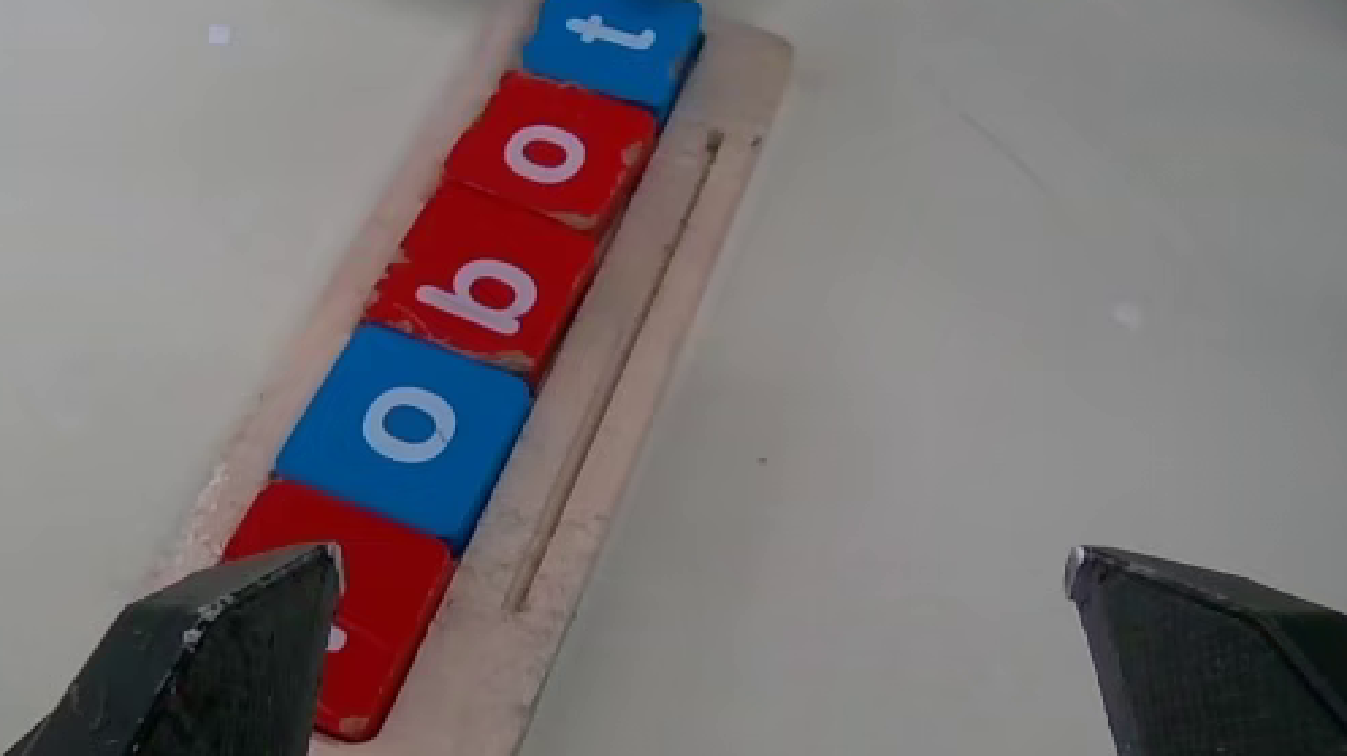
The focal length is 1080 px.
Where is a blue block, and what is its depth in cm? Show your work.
Position in the image: (407, 432)
Endpoints: (317, 392), (500, 469)
Size in pixels = √((500 - 317)² + (469 - 392)²) = 199 px
True size ≈ 3.2 cm
Depth = focal length · true size / size in pixels = 1080 · 3.2 / 199 = 17.4 cm
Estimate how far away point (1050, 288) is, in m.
0.200
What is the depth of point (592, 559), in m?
0.167
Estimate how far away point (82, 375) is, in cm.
18.0
